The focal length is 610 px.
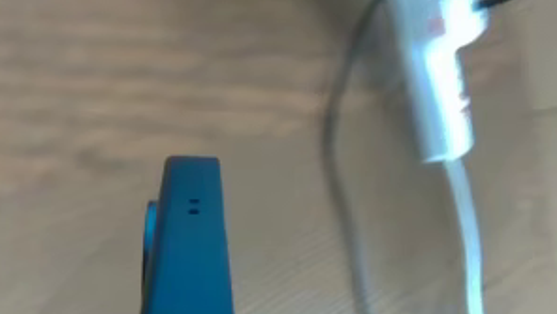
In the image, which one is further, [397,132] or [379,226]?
[397,132]

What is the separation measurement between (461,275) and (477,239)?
6.7cm

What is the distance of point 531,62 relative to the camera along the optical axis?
97.0 cm

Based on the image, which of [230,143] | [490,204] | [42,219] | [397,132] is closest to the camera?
[42,219]

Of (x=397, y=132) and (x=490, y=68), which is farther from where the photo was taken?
(x=490, y=68)

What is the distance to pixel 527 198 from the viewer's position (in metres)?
0.903

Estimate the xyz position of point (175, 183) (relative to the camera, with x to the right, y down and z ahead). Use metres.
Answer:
(-0.020, 0.005, 0.118)

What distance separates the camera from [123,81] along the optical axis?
0.987ft

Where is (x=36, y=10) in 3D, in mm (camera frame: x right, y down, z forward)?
(-108, -66, 264)

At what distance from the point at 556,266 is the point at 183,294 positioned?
3.261ft

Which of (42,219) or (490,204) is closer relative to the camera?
(42,219)

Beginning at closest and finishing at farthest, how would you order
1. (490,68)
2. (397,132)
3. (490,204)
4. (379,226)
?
1. (379,226)
2. (397,132)
3. (490,204)
4. (490,68)

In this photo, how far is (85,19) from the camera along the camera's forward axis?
11.31 inches

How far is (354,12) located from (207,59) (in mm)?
216

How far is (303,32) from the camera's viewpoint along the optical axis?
461 millimetres

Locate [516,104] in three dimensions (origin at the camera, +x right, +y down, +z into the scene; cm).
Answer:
(32.7, -7.1, 93.2)

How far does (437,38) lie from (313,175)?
214 mm

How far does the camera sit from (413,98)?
0.613 metres

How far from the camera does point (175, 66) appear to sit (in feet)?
1.107

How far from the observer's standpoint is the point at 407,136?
1.942ft

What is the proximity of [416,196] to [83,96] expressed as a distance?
1.253ft

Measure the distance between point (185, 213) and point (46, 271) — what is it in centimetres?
16.5

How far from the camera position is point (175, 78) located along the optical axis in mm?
336
